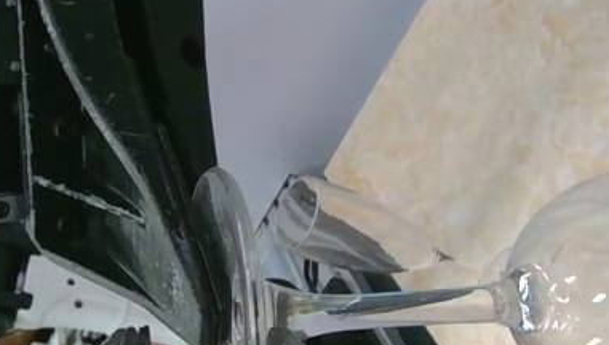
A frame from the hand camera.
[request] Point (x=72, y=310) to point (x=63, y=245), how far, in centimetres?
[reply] 37.2 centimetres
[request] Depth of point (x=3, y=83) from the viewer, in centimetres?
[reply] 19.2 centimetres
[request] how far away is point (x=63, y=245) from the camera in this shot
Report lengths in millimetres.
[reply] 199 millimetres
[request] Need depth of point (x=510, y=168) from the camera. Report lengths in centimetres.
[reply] 61.7 centimetres
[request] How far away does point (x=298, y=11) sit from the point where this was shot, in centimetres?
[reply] 83.1 centimetres
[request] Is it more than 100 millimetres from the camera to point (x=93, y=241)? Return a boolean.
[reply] true
